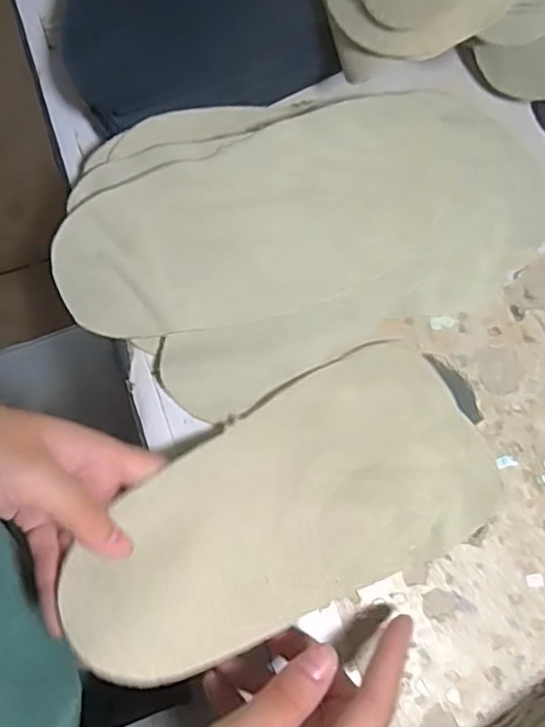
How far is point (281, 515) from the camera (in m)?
0.285
